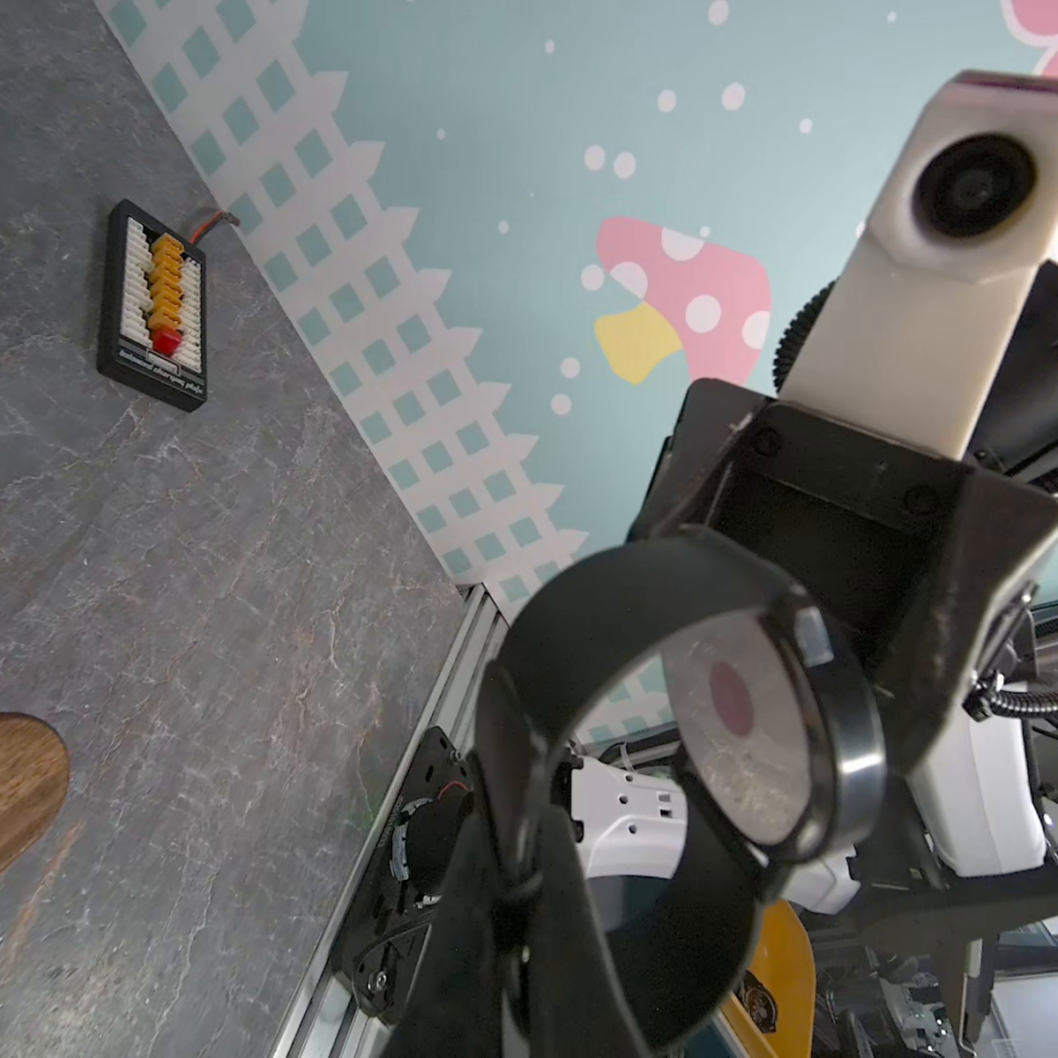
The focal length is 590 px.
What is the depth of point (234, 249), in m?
0.561
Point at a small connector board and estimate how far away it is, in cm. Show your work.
Position in the image: (150, 354)
Endpoints: (103, 300), (203, 309)
Span in pixels = sqrt((203 - 103)**2 + (309 - 300)**2) = 100 px
True span ~ 7.1 cm
Distance from the camera = focal length * true span / span in pixels = 590 * 7.1 / 100 = 41.9 cm
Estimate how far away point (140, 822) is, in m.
0.314
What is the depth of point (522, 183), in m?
0.549
